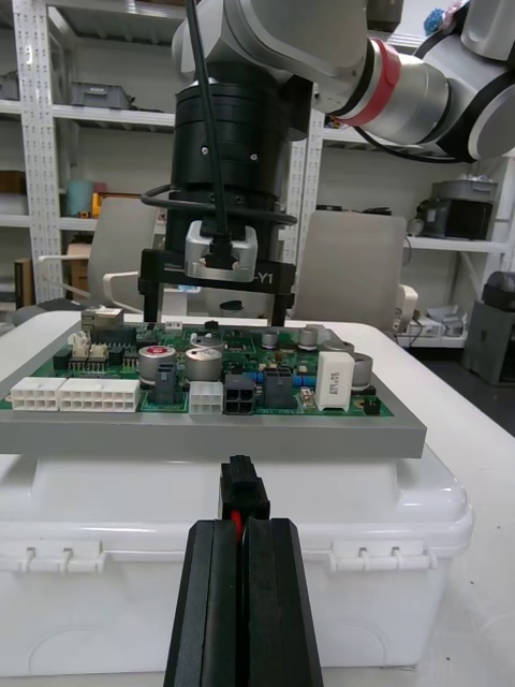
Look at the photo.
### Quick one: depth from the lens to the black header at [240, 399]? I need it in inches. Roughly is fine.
7 inches.

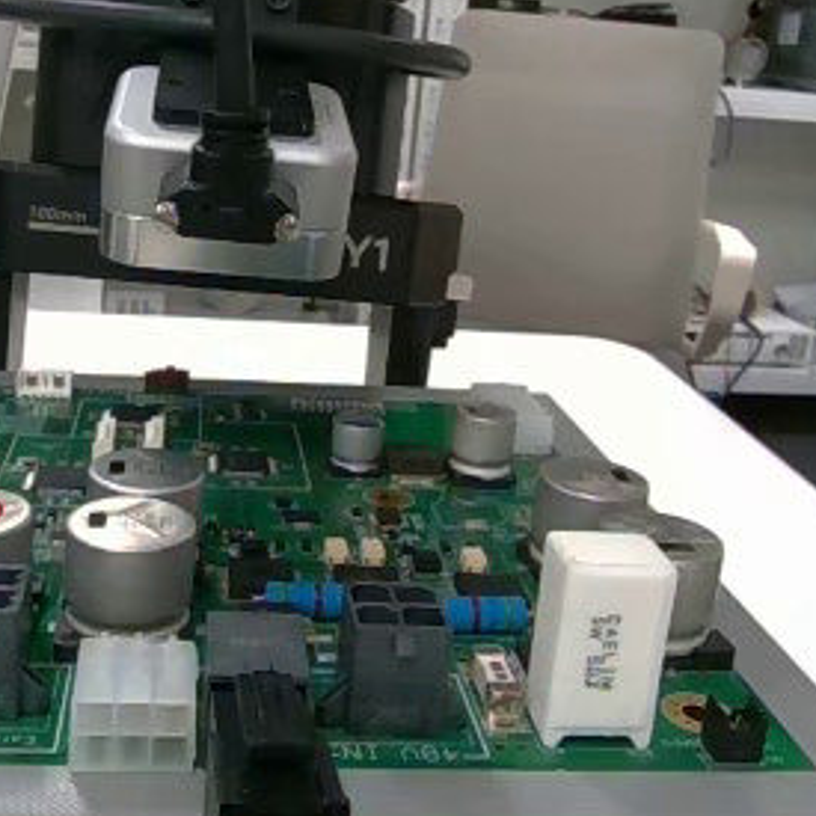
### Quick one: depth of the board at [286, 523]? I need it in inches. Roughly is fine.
8 inches.

